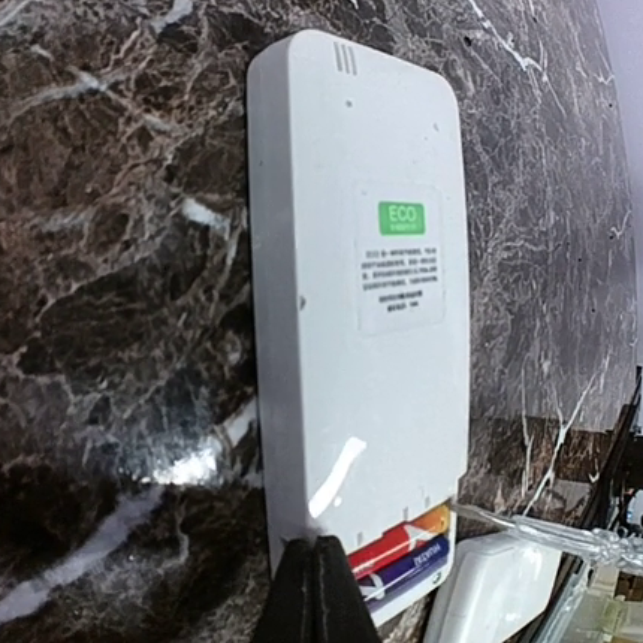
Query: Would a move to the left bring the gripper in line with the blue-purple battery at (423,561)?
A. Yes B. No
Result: B
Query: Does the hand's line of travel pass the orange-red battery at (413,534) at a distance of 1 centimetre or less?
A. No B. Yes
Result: A
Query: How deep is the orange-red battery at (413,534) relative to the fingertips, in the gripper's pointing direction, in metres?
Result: 0.017 metres
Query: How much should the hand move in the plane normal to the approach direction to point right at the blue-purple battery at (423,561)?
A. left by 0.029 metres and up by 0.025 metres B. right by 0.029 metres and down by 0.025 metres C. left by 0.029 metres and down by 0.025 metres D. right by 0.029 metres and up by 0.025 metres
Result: B
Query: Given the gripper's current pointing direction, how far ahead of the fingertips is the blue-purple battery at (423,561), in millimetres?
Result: 15 millimetres
